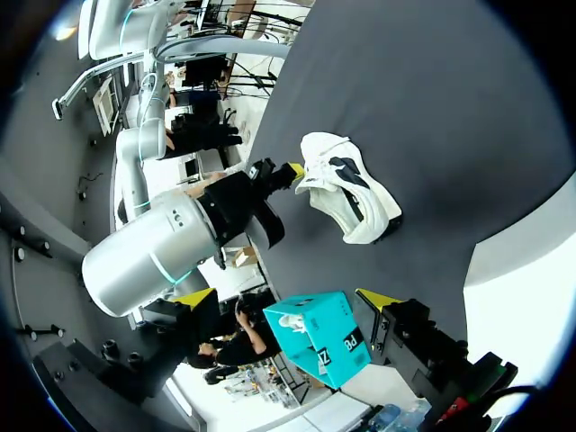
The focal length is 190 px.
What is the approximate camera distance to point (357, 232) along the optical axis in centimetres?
30.5

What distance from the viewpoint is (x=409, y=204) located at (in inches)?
11.50

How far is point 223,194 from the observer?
0.765ft

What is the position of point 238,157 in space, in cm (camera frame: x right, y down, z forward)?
(-88.8, -116.7, 328.2)

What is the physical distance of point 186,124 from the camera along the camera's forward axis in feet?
8.69

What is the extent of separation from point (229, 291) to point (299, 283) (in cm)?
271.6

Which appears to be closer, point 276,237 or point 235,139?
point 276,237

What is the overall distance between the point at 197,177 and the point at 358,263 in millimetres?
3487

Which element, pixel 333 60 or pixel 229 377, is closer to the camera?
pixel 333 60

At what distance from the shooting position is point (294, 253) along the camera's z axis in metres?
0.72

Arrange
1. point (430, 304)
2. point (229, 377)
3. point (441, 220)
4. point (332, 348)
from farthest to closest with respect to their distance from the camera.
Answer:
point (229, 377)
point (332, 348)
point (430, 304)
point (441, 220)

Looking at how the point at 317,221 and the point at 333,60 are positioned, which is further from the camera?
the point at 317,221

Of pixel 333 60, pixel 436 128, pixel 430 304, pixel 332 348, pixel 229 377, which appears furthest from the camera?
pixel 229 377

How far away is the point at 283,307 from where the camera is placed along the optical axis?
64.9 centimetres

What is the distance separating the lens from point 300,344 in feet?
2.53

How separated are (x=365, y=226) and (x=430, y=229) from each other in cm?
12.6

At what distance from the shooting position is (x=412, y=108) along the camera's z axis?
227mm

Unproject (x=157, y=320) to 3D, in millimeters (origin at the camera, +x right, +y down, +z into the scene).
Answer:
(-59, 46, 63)

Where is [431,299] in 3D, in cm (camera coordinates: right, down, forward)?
(29.0, 15.7, 27.3)

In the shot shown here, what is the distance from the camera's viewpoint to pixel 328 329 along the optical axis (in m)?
0.45

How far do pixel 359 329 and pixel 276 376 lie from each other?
9.302 ft

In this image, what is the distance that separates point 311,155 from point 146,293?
1.271 feet

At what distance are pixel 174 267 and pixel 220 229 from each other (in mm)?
78
